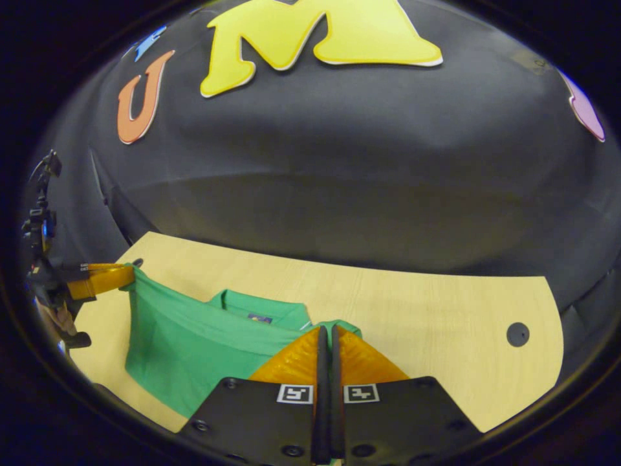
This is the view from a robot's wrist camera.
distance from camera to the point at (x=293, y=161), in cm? Close to 28.3 centimeters.
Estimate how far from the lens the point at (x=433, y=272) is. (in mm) Depth: 333 millimeters.
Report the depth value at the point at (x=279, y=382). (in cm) 6.9 centimeters or so.
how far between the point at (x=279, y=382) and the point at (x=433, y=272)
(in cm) Approximately 35.8 centimeters.
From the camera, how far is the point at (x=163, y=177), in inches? 15.2 inches.
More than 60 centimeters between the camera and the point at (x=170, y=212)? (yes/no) No.
